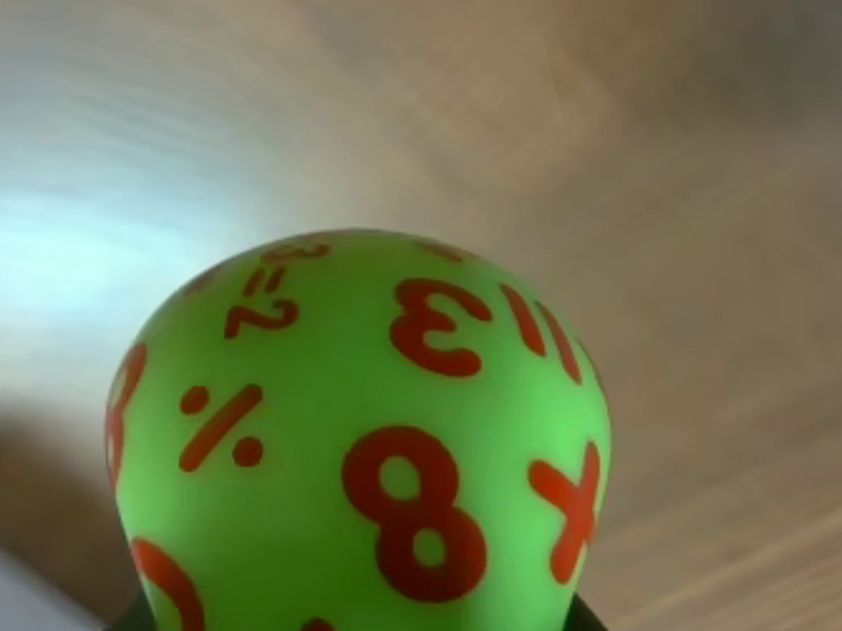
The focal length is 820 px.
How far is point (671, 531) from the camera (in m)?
0.22
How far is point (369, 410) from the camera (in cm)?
6.9
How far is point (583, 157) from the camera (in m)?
0.18
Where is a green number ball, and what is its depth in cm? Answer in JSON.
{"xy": [361, 417], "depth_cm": 6.9}
